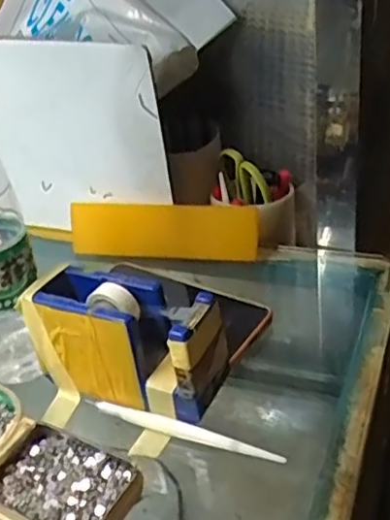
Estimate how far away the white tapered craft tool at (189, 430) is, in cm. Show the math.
Edge pixels: (93, 405), (286, 461)
Actual size parallel to the image plane ≈ 13.0 cm
Apparent size = √((286 − 93)² + (461 − 405)²) = 201 px
Focal length ≈ 610 px
Distance = focal length × actual size ÷ apparent size = 610 × 13.0 ÷ 201 = 39.5 cm
